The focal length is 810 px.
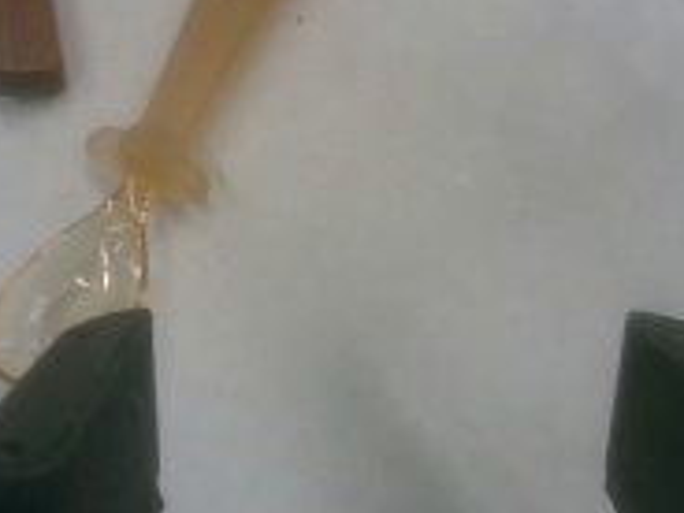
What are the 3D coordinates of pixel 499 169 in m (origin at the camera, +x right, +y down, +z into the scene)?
(0.034, -0.019, 0.179)

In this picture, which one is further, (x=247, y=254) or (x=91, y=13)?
(x=91, y=13)

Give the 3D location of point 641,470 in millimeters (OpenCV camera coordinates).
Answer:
(34, 24, 92)

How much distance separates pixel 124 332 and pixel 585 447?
102 millimetres

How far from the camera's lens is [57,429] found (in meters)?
0.072

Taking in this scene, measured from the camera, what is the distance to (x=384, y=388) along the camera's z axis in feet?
0.532

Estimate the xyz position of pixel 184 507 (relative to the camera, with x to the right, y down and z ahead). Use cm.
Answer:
(-3.1, 4.9, 15.4)

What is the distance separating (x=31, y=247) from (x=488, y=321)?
0.322ft

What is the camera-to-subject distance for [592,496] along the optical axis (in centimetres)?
15.5

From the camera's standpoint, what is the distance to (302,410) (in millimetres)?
160

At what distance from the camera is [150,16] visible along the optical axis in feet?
0.628

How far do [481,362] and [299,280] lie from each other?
0.135 feet

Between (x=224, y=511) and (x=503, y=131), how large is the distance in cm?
10.0

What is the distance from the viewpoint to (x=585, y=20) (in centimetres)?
19.1

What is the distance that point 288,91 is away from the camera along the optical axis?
0.606 feet

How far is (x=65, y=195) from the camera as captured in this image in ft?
0.577

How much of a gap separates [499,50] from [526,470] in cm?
9.4

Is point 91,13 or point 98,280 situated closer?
point 98,280

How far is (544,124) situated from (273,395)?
0.084m

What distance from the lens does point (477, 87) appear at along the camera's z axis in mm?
185
